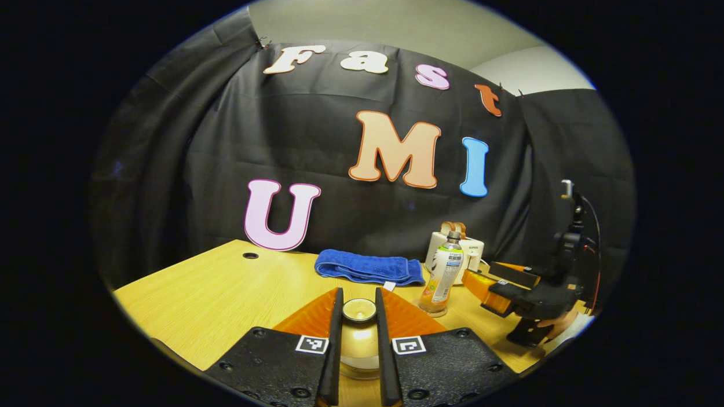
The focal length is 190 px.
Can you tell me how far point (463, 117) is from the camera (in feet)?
2.323

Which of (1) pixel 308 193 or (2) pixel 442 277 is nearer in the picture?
(2) pixel 442 277

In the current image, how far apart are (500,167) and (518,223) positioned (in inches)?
12.23

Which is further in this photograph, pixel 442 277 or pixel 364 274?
pixel 364 274

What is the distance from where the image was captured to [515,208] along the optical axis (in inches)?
25.48

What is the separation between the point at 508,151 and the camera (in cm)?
67.7

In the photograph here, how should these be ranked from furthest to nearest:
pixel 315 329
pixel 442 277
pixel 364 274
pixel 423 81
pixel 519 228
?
1. pixel 423 81
2. pixel 519 228
3. pixel 364 274
4. pixel 442 277
5. pixel 315 329

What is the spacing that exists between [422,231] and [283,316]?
1.937 feet

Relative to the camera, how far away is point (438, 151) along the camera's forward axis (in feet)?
2.281

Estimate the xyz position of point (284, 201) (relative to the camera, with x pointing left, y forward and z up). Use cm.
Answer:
(31.4, 70.1, 1.2)

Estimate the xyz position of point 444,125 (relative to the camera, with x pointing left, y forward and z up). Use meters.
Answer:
(-0.365, 0.697, 0.396)

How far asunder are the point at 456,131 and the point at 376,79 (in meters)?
0.463

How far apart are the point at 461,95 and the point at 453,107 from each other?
148 millimetres

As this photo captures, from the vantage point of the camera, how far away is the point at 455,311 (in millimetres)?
321

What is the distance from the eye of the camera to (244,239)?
0.669 meters

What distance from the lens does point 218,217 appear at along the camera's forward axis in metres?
0.618

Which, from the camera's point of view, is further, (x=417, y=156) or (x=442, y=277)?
(x=417, y=156)

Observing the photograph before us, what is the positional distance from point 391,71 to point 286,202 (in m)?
0.866

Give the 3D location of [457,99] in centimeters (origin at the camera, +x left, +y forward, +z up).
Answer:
(-48.3, 70.6, 60.1)

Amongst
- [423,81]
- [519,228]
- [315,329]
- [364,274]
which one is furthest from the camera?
[423,81]

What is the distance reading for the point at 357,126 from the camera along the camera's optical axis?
0.679 m

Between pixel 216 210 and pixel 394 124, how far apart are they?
2.800 ft

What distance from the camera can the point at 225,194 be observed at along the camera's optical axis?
2.096 feet
